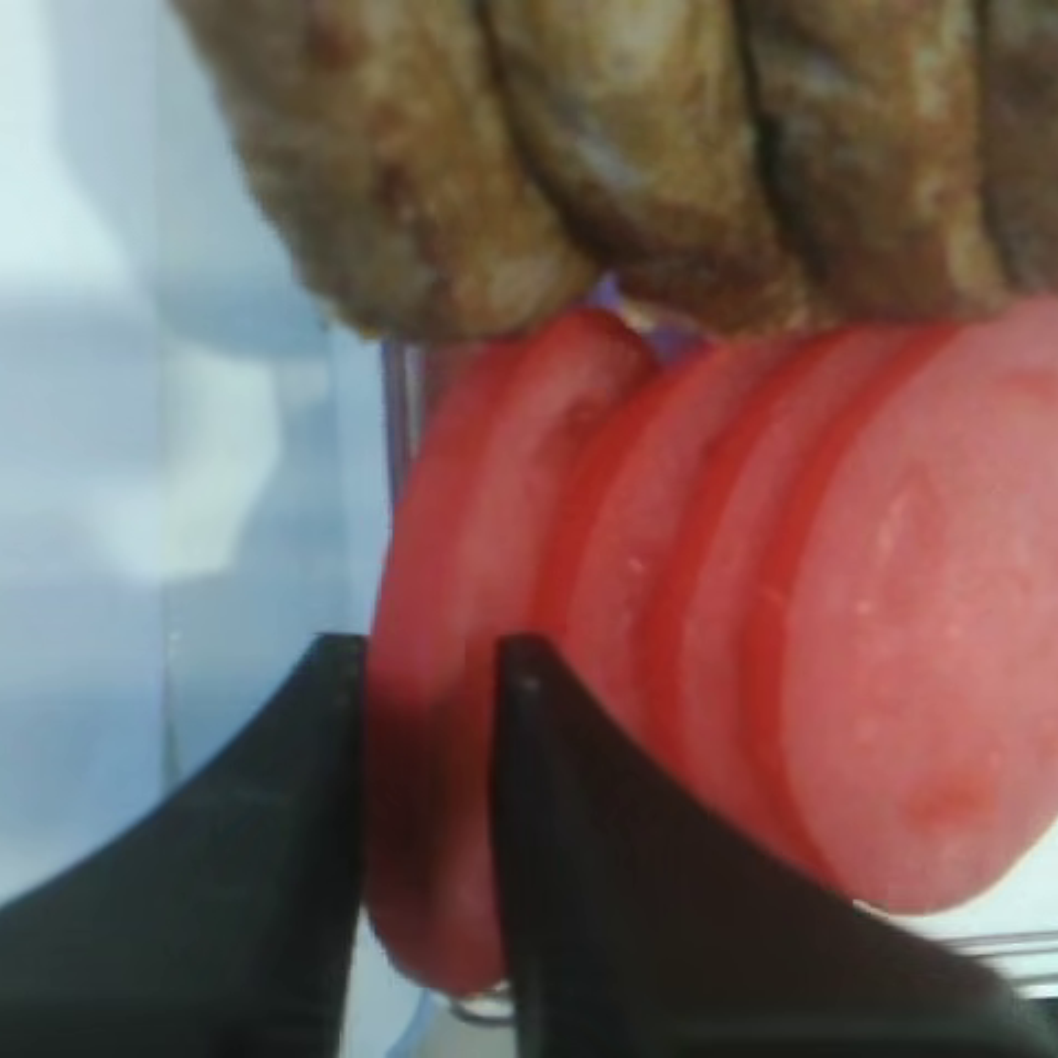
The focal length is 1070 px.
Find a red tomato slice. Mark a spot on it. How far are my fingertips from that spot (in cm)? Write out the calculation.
Where the fingertips would meet: at (432, 715), depth ≈ 12.2 cm
Red tomato slice: at (942, 618), depth ≈ 13.7 cm
Forward = object depth - fingertip depth = 13.7 - 12.2 = 1.5 cm
Right of the fingertips ≈ 6.5 cm
Down from the fingertips ≈ -1.0 cm
Straight-line distance = sqrt(forward^2 + right^2 + down^2) = sqrt(1.5^2 + 6.5^2 + (-1.0)^2) = 6.7 cm
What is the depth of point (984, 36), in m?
0.093
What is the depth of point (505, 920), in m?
0.108
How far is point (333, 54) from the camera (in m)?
0.075
